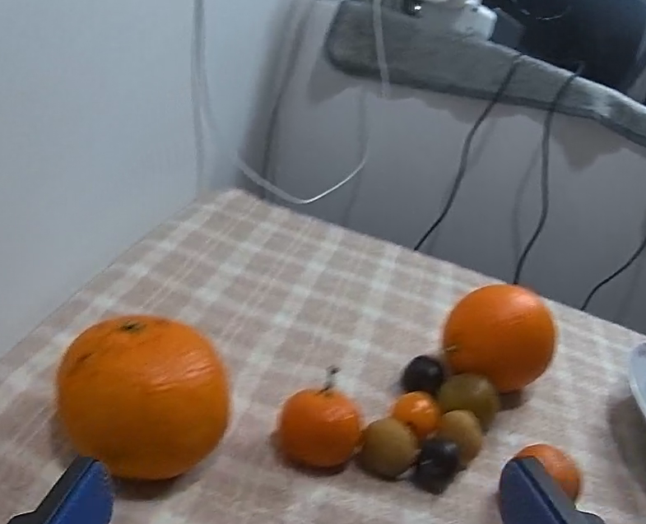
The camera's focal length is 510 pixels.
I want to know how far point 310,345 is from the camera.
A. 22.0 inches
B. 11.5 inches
B. 11.5 inches
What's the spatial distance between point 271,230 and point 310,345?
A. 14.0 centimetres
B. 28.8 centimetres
A. 14.0 centimetres
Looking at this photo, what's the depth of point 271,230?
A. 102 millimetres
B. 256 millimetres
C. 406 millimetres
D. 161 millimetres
C. 406 millimetres
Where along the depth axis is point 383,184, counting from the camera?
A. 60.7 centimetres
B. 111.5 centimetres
A. 60.7 centimetres
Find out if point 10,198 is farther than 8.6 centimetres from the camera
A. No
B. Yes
B. Yes
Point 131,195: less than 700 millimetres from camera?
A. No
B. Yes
B. Yes
